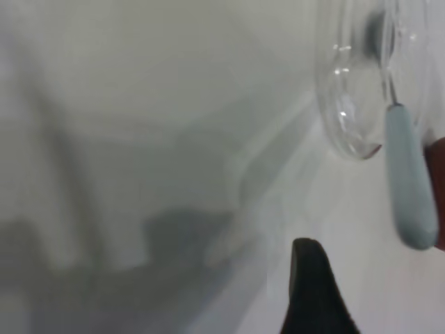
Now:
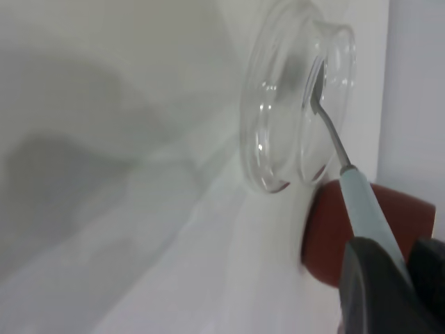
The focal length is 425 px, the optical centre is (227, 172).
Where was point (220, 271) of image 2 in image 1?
[320, 241]
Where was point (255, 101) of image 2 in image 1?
[329, 67]
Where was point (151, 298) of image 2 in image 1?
[255, 269]
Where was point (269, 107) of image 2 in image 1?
[346, 70]
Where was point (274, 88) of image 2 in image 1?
[347, 48]
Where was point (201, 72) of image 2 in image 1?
[267, 47]
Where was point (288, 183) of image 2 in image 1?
[380, 145]
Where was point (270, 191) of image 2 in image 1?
[361, 157]
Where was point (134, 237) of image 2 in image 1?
[229, 212]
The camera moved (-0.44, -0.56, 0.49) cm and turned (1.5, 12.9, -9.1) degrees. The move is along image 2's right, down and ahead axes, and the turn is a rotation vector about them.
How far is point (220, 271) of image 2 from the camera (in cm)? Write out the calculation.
Same point in image 1: (320, 241)
Lens distortion: small
Without the rotation = (320, 241) rotated by (-1.5, -12.9, 9.1) degrees = (211, 257)
Parallax in y = 257 − 271 = -14 px
Pixels from centre = 257 − 172 = 85 px
Depth = (focal length × move down − pixels from centre × move ahead) / parallax = (425 × (-0.56) − 85 × 0.49) / (-14) = (-238 − 41.65) / (-14) = -279.65 / (-14) = 20.0 cm
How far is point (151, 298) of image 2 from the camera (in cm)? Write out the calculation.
Same point in image 1: (255, 269)
Lens distortion: small
Without the rotation = (255, 269) rotated by (-1.5, -12.9, 9.1) degrees = (142, 278)
Parallax in y = 278 − 298 = -20 px
Pixels from centre = 278 − 172 = 106 px
Depth = (focal length × move down − pixels from centre × move ahead) / parallax = (425 × (-0.56) − 106 × 0.49) / (-20) = (-238 − 51.94) / (-20) = -289.94 / (-20) = 14.5 cm
